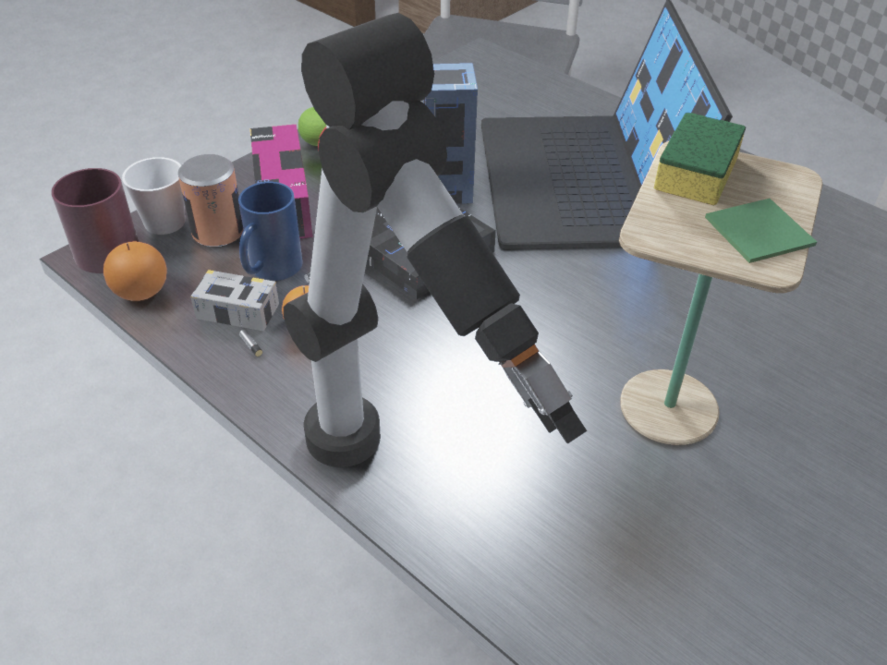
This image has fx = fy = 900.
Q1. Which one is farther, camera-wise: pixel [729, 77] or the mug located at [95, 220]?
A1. pixel [729, 77]

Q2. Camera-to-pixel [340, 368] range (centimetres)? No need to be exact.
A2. 90cm

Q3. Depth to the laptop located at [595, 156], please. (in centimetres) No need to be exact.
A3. 142cm

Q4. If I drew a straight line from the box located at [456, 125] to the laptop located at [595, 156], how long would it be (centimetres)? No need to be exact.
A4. 28cm

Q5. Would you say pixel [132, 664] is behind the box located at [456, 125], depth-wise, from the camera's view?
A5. yep

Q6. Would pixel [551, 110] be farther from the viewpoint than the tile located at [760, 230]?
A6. yep

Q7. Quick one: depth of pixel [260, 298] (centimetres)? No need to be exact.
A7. 113cm

